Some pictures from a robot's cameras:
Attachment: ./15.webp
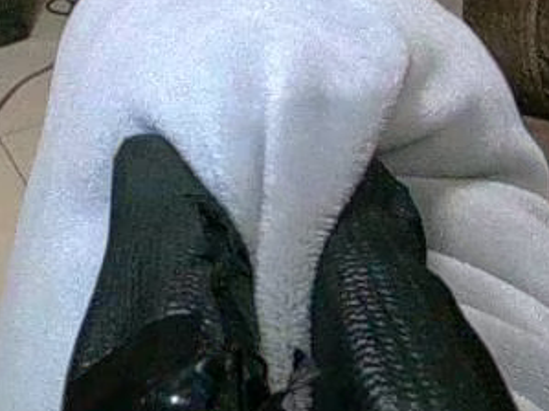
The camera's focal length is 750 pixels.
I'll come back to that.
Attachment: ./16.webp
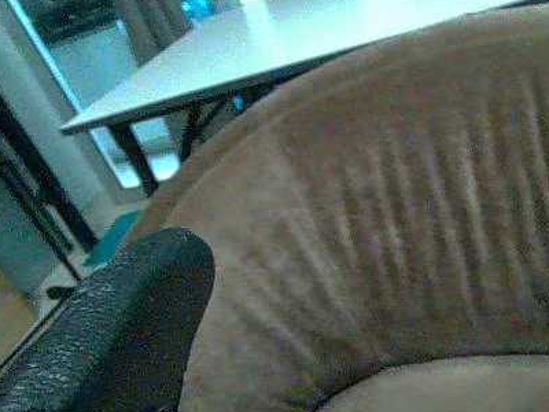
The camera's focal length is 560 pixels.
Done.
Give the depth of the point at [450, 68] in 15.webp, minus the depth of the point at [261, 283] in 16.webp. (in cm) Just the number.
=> -53.8
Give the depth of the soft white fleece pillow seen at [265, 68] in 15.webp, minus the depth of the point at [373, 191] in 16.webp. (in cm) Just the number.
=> -56.3
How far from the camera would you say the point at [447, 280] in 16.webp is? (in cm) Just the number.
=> 62.9
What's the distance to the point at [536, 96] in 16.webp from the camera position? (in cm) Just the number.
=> 55.9
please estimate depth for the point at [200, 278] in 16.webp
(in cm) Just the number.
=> 9.6
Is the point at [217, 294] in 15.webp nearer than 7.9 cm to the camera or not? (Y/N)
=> Y
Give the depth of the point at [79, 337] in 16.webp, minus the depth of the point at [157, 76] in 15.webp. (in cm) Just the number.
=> -2.1
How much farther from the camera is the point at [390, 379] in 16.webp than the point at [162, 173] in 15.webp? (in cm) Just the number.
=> 61.5
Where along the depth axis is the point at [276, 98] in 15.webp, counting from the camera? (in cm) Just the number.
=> 7.5
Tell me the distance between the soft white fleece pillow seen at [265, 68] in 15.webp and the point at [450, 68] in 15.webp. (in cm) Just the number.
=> 4.5
